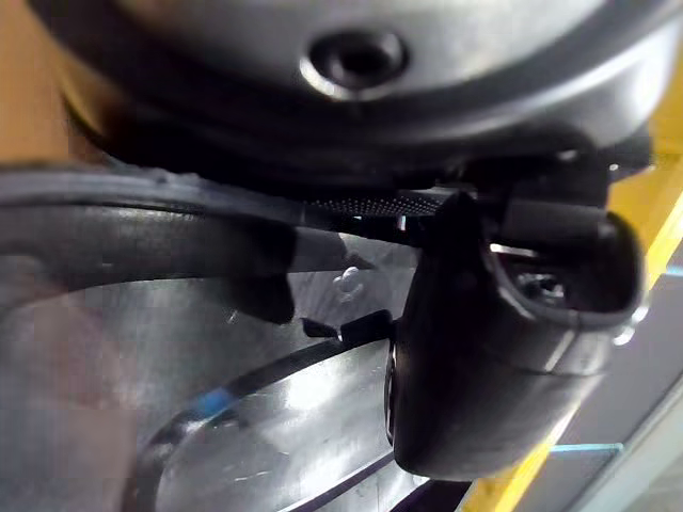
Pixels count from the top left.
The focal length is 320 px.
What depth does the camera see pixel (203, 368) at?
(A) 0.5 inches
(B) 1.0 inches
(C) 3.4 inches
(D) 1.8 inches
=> C
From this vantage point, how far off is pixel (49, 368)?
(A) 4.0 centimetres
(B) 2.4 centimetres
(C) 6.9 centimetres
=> C
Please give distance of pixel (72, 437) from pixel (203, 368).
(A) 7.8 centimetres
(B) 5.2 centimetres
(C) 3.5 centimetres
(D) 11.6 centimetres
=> C
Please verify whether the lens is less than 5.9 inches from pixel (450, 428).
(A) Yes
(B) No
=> A
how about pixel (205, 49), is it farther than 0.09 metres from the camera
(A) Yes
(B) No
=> B
